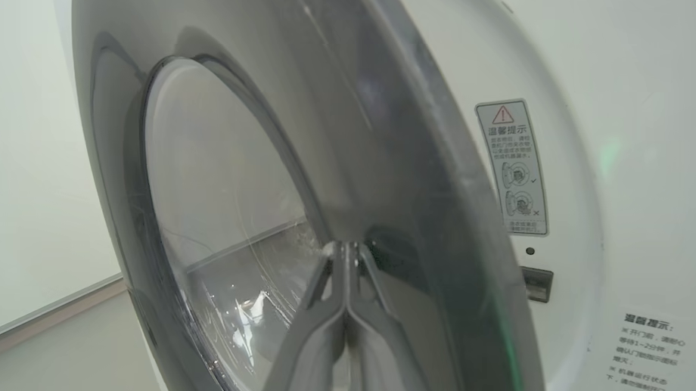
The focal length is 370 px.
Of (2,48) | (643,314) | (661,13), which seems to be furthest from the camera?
(2,48)

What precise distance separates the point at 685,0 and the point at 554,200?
0.345 feet

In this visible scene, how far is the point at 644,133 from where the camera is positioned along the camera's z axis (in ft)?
0.550

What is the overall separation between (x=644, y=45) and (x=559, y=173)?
7.2 cm

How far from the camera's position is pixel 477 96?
0.217 metres

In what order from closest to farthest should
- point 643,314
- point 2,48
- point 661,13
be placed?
point 661,13 → point 643,314 → point 2,48

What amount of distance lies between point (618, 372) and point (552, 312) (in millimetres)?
45

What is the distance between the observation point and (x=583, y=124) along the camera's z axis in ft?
0.628

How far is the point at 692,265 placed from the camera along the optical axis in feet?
0.575

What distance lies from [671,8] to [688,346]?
0.161 meters

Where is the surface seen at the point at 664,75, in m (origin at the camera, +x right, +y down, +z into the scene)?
(0.128, -0.049, 0.156)

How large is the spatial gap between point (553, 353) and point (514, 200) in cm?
10.1

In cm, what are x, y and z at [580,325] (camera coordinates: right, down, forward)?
(13.4, 7.5, 21.5)

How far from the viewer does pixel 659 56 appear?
154 millimetres

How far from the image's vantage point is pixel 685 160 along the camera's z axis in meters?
0.163

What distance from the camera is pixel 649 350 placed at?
0.646ft

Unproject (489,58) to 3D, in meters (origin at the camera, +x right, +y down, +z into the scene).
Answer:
(0.075, -0.073, 0.208)

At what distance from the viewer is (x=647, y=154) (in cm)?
17.0

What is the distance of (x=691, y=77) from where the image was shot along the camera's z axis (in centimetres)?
15.1

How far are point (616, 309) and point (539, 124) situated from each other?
10.7 centimetres

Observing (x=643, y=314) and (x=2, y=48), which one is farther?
(x=2, y=48)

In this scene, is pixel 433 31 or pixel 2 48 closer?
pixel 433 31
